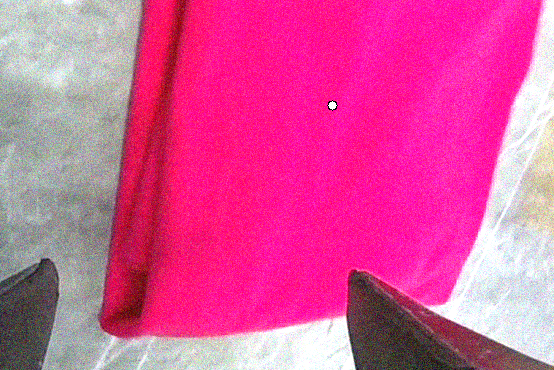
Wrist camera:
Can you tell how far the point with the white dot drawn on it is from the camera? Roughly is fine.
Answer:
about 24 cm
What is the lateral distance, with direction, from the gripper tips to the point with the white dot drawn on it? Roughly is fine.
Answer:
right: 5 cm
